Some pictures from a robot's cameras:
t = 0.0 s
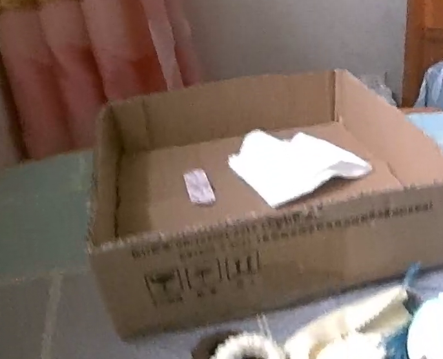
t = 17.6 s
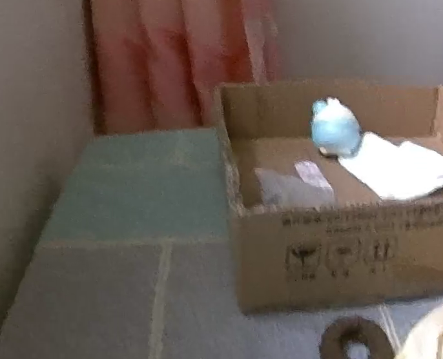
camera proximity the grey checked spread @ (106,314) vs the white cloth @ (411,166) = the grey checked spread
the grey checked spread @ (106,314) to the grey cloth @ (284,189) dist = 15.7 cm
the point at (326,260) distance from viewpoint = 27.8 cm
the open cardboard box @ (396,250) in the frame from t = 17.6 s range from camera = 27.9 cm
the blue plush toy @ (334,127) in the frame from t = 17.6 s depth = 45.1 cm
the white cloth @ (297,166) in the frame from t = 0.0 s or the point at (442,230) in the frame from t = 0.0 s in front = the point at (442,230) in the frame from t = 0.0 s
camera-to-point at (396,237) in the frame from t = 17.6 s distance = 27.4 cm
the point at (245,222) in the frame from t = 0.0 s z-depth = 26.9 cm
